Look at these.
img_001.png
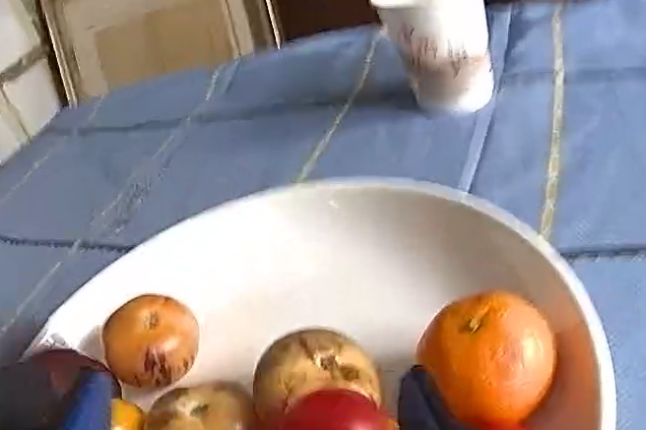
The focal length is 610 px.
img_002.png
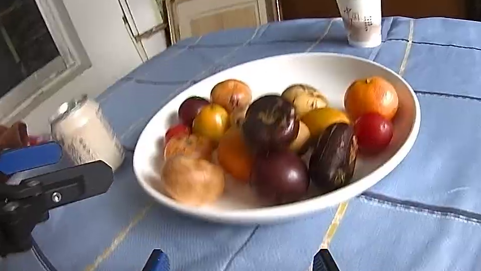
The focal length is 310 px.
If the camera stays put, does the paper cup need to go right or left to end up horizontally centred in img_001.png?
left

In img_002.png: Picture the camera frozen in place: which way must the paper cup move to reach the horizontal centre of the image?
left

